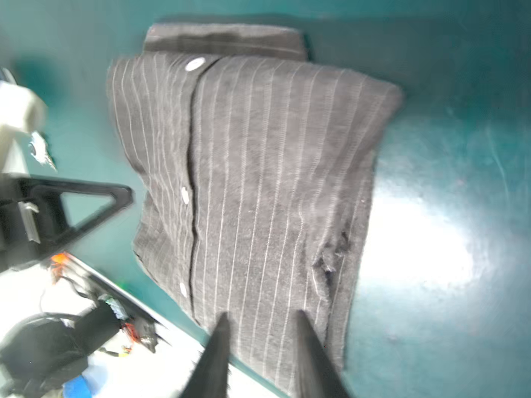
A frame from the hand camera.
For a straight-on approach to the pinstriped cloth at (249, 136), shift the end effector 0.001 m to the left and 0.038 m up.
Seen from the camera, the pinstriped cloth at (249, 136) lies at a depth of 0.167 m.
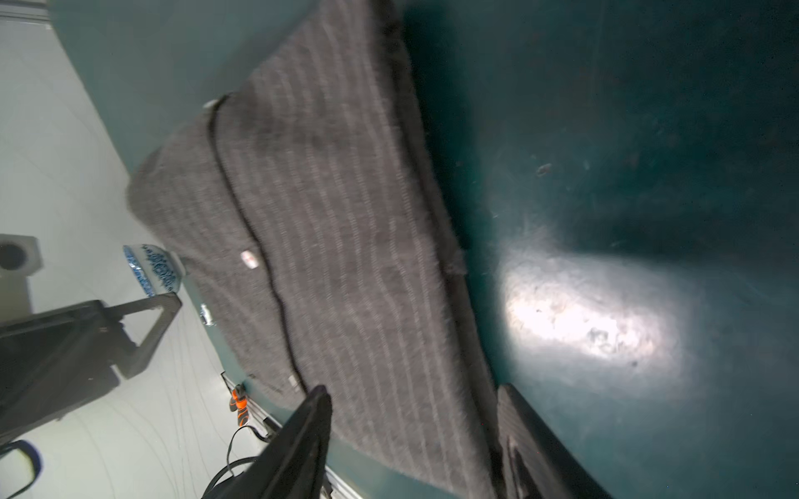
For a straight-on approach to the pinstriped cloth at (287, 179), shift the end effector 0.056 m to the left and 0.051 m up.
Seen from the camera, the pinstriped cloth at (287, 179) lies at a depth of 0.140 m.
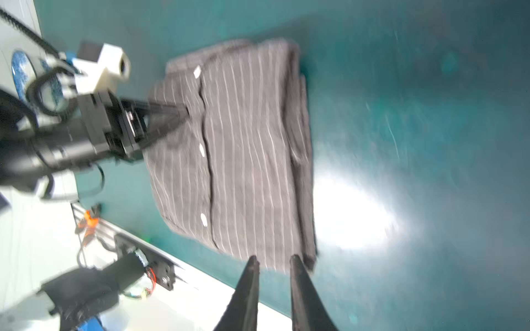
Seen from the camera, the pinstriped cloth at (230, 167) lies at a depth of 0.227 m.
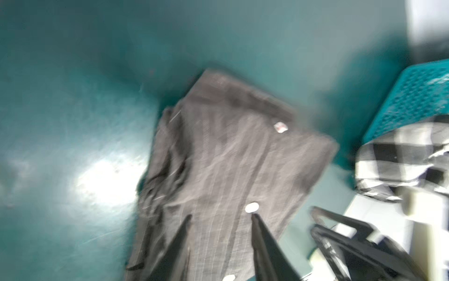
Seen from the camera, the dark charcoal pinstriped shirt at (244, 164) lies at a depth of 0.156 m.
